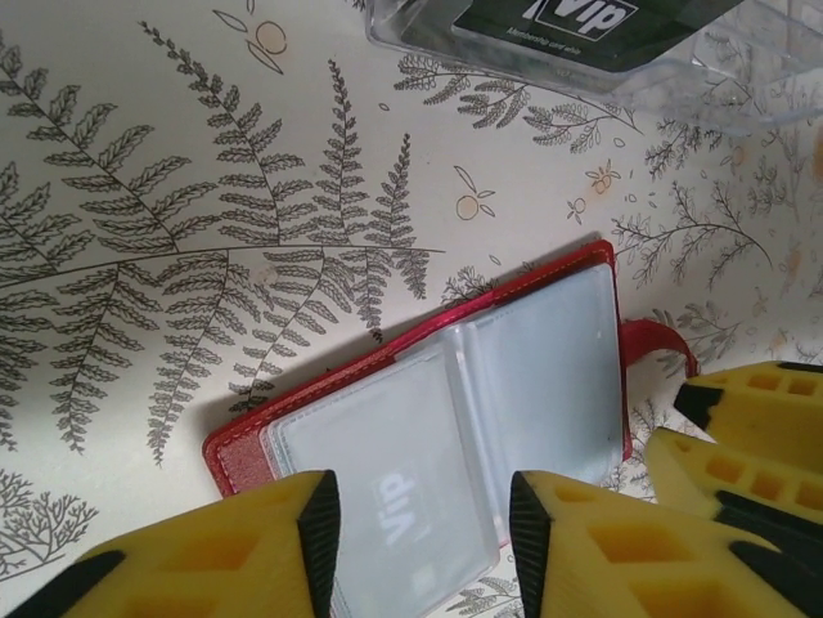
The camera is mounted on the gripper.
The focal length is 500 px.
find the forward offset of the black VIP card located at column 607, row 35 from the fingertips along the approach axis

0.096 m

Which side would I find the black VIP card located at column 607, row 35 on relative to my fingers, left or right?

Right

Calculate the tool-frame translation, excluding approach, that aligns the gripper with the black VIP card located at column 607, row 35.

Right by 0.054 m and up by 0.081 m

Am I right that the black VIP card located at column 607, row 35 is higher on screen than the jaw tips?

Yes

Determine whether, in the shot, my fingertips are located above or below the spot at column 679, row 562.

Above

